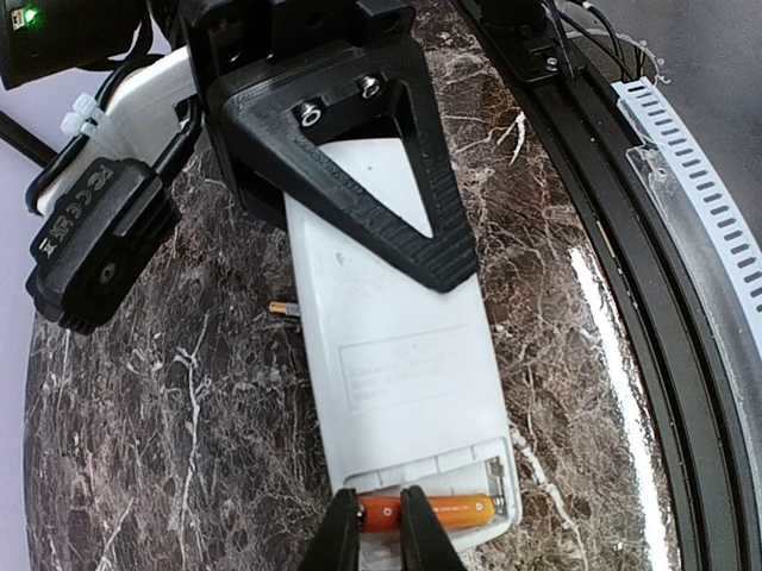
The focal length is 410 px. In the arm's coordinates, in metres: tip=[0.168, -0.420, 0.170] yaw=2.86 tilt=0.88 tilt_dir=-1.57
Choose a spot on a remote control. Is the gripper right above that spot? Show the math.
Remote control: pixel (399, 381)
Going straight down, the gripper lands at: (380, 503)
Gap right in the image ≈ 0.004 m
Gap up in the image ≈ 0.032 m
Image right, in the arm's axes = (cos(yaw), sin(yaw)) = (cos(2.86), sin(2.86)) = (-0.961, 0.278)
Image up, in the arm's axes = (-sin(yaw), cos(yaw)) = (-0.278, -0.961)
Move = gap right × image right + gap up × image up = 0.004 × (-0.961, 0.278) + 0.032 × (-0.278, -0.961) = (-0.013, -0.030) m
Goal = tip + move = (0.168, -0.420) + (-0.013, -0.030) = (0.155, -0.450) m
Distance to move = √((-0.013)² + (-0.030)²) = 0.033 m
Lined up (within 0.02 m)? 0.033 ≥ 0.02, so no
